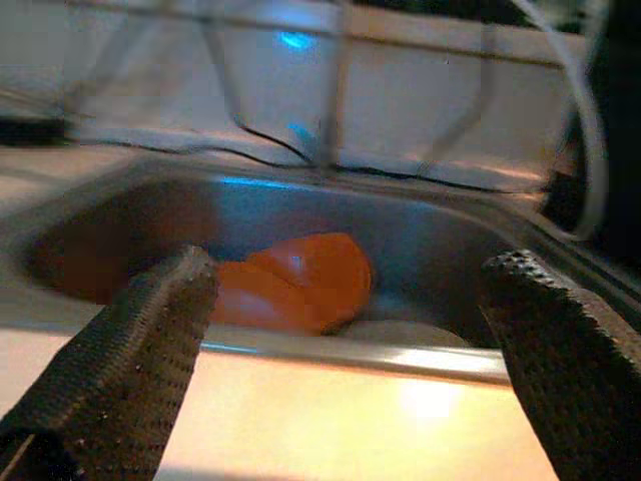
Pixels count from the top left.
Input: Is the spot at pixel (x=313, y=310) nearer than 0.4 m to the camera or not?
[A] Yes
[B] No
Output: B
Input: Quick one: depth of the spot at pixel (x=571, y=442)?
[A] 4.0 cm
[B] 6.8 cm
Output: B
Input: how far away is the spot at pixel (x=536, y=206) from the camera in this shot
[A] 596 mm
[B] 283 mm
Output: A
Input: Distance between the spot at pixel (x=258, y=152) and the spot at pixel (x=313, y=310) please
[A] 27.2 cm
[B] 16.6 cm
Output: A
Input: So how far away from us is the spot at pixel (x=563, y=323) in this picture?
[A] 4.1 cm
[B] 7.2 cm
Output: B
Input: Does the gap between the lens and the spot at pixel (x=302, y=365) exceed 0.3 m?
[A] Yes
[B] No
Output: B
